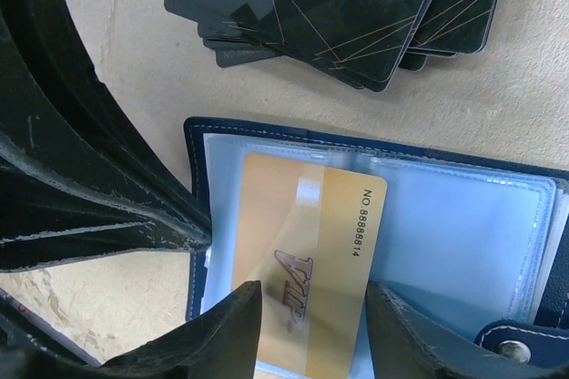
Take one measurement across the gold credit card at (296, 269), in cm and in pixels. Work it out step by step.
Real span ≈ 8.4 cm
Opposite edges: (278, 367), (317, 165)
Span in pixels = √((317 - 278)² + (367 - 165)²) = 206 px
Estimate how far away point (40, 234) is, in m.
0.127
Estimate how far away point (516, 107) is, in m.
0.127
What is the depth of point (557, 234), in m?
0.127
